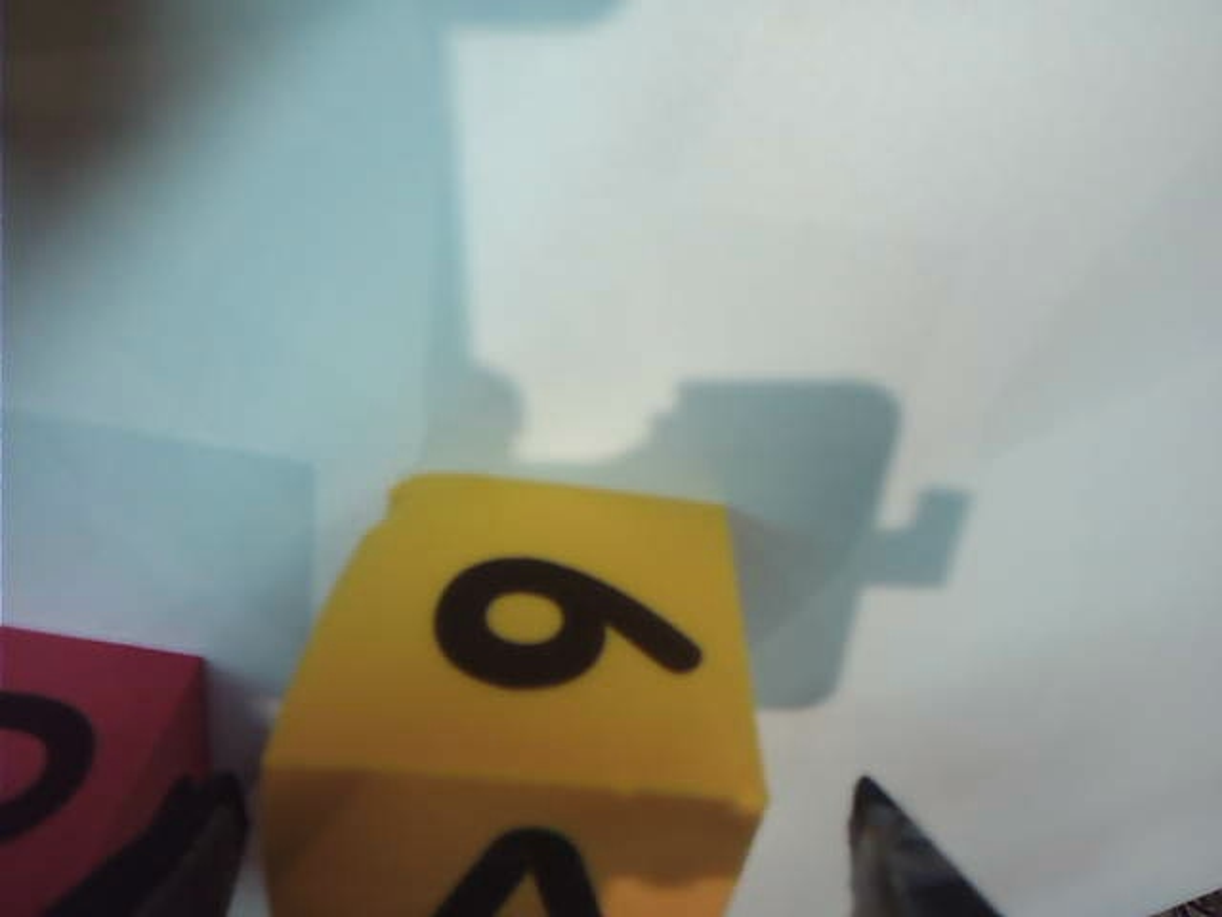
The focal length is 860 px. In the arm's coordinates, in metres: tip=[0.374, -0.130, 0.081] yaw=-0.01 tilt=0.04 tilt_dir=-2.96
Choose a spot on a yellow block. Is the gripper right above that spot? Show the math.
Yellow block: at (520, 671)
Where the gripper would land: (542, 808)
Offset right in the picture ≈ -0.003 m
Offset up in the picture ≈ 0.015 m
Picture right, in the arm's axes = (cos(yaw), sin(yaw)) = (cos(-0.01), sin(-0.01)) = (1.000, -0.010)
Picture up, in the arm's axes = (-sin(yaw), cos(yaw)) = (0.010, 1.000)
Move = offset right * picture right + offset up * picture up = -0.003 * (1.000, -0.010) + 0.015 * (0.010, 1.000) = (-0.003, 0.015) m
Goal = tip + move = (0.374, -0.130) + (-0.003, 0.015) = (0.371, -0.115) m
Distance to move = sqrt((-0.003)^2 + 0.015^2) = 0.015 m
Lined up (within 0.02 m)? 0.015 < 0.02, so yes
